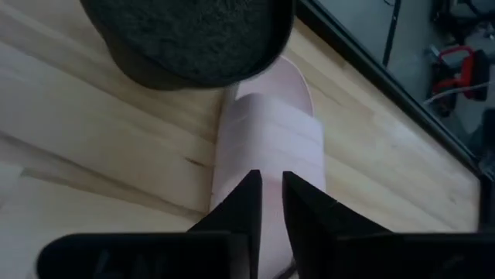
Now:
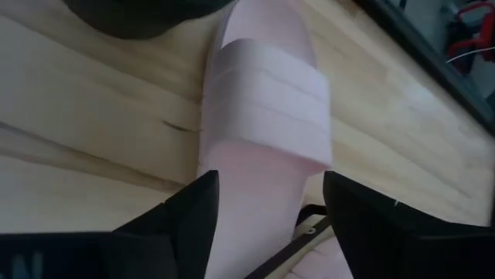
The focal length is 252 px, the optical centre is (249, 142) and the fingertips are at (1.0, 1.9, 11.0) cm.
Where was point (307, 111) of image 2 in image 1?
[305, 152]
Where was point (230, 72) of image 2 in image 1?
[243, 120]
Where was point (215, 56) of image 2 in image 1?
[230, 106]
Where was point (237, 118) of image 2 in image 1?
[249, 157]
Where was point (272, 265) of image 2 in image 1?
out of view
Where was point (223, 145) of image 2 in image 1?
[236, 179]
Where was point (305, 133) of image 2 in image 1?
[303, 170]
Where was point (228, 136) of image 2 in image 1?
[242, 173]
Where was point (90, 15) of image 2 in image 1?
[136, 75]
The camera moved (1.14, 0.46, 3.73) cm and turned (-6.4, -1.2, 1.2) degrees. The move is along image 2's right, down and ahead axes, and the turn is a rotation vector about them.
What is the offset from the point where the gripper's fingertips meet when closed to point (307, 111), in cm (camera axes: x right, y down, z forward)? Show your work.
Same point in image 1: (305, 152)
Lens distortion: small, but there's too little parallax to triangulate reliably
Depth ≈ 17.5 cm
Right of the camera = (x − centre x) × depth / focal length = (307 − 249) × 17.5 / 252 = 4.0 cm
Down from the camera = (y − centre y) × depth / focal length = (111 − 142) × 17.5 / 252 = -2.2 cm
Offset = (right, down, depth) − fingertips = (4.0, -2.2, 17.5) − (1.0, 1.9, 11.0) = (3.0, -4.1, 6.5) cm
Between the fingers? no
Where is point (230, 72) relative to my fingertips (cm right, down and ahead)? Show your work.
Same point in image 1: (243, 120)
Lens distortion: small
With the camera's turn undone = (243, 120) rotated by (6.4, 1.2, -1.2) degrees = (247, 91)
Disparity in y = 91 − 72 = 19 px
Pixels from centre = 91 − 142 = -51 px
Depth = (focal length × move down − pixels from centre × move ahead) / disparity = (252 × 0.46 − (-51) × 3.73) / 19 = (115.92 − (-190.23)) / 19 = 306.15 / 19 = 16.1 cm
Right of the camera = (x − centre x) × depth / focal length = (230 − 249) × 16.1 / 252 = -1.2 cm
Down from the camera = (y − centre y) × depth / focal length = (72 − 142) × 16.1 / 252 = -4.5 cm
Offset = (right, down, depth) − fingertips = (-1.2, -4.5, 16.1) − (1.0, 1.9, 11.0) = (-2.2, -6.4, 5.1) cm
Between the fingers? no
